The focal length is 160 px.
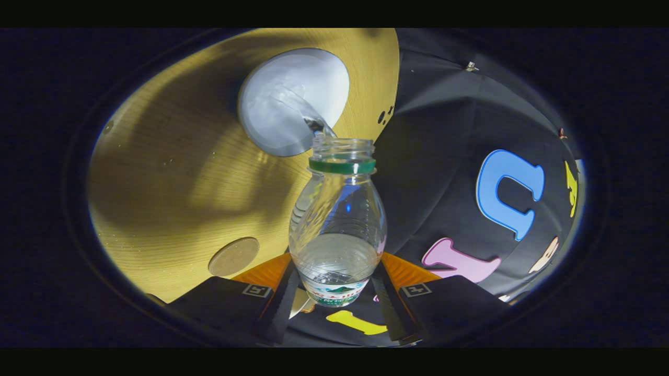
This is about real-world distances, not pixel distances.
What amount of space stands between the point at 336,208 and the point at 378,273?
0.07 m

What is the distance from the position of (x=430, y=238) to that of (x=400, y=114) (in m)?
0.48

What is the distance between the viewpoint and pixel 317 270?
96 millimetres

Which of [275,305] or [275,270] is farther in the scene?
[275,270]

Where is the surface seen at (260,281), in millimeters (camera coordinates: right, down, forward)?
(-51, 63, 85)

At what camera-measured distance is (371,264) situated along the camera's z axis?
0.332 feet

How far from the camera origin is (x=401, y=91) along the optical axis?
1.260ft

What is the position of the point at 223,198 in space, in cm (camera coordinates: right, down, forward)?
(-10.6, -0.2, 12.3)

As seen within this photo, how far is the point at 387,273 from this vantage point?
100 millimetres

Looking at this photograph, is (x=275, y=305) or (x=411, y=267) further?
(x=411, y=267)

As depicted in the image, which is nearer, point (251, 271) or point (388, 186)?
point (251, 271)

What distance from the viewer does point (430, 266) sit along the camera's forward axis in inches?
13.37

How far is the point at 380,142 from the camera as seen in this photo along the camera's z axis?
490 millimetres

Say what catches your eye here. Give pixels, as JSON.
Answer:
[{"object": "glare-washed teacup", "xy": [292, 102]}, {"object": "table", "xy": [173, 172]}, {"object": "round coaster", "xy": [234, 256]}]

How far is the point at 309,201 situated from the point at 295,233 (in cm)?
2.7

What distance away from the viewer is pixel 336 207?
0.09 meters

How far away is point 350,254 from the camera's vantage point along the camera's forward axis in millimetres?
92

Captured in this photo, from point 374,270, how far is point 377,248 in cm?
3.8
